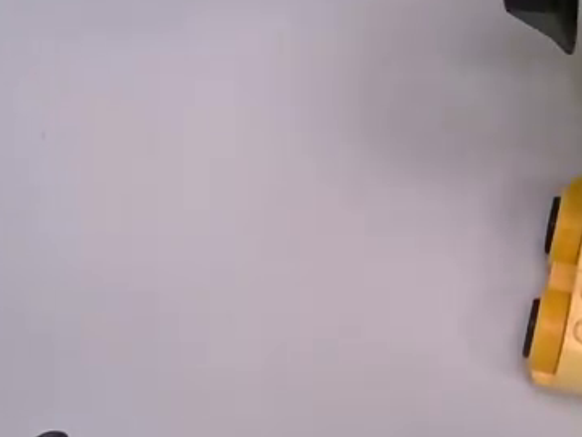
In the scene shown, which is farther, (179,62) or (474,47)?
(179,62)

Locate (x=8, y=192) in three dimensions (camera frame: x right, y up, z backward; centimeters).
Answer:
(-16.2, 1.4, -39.0)

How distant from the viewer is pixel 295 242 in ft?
1.060

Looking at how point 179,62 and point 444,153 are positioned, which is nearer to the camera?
point 444,153

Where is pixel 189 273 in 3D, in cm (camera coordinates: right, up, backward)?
(-5.2, -2.9, -33.7)

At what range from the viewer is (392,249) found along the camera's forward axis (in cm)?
30.6

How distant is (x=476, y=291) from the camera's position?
28.7 cm

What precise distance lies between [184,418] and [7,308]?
0.125 m

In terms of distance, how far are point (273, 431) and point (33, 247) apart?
175 mm

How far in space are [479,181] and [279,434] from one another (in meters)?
0.155

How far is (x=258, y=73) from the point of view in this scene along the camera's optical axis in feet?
1.180

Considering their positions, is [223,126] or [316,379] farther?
[223,126]

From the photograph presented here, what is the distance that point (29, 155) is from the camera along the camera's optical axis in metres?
0.393

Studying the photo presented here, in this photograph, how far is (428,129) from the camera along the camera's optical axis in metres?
0.318

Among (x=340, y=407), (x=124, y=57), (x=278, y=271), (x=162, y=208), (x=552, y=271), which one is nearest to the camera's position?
(x=552, y=271)

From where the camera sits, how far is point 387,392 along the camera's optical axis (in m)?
0.287

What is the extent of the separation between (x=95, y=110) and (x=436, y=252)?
8.58 inches

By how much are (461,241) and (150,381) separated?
17.1 centimetres

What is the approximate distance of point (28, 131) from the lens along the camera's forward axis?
39.9 cm

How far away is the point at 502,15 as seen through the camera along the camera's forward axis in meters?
0.323

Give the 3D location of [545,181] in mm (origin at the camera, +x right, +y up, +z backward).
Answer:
(123, 18, -291)

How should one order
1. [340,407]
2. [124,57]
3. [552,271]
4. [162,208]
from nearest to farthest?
[552,271] < [340,407] < [162,208] < [124,57]

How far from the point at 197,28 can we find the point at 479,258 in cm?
21.4
